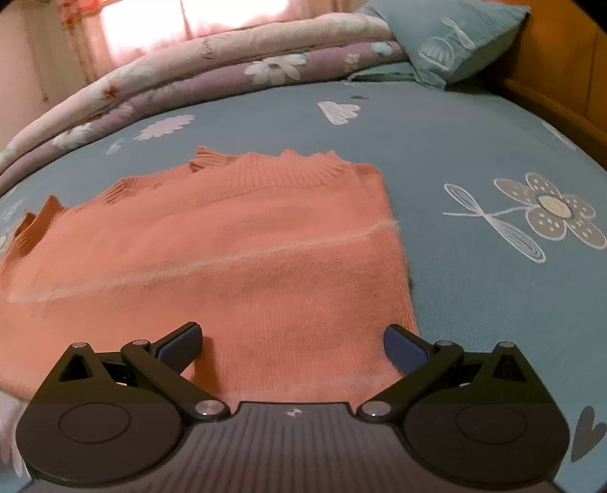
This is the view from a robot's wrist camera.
- Do you think the spot at pixel (392, 170) or the spot at pixel (368, 345) is closer to the camera?
1: the spot at pixel (392, 170)
2: the spot at pixel (368, 345)
- 2
- Give the depth of the spot at pixel (279, 163) relative to the camera.
1: 183 mm
2: 273 mm
- 2
- i need the depth for the spot at pixel (223, 315)
1: 166 mm
2: 88 mm
- 1
- What is the true 3D distance from the spot at pixel (450, 91) to the spot at pixel (279, 163)?
1: 553 mm
2: 298 mm
- 1
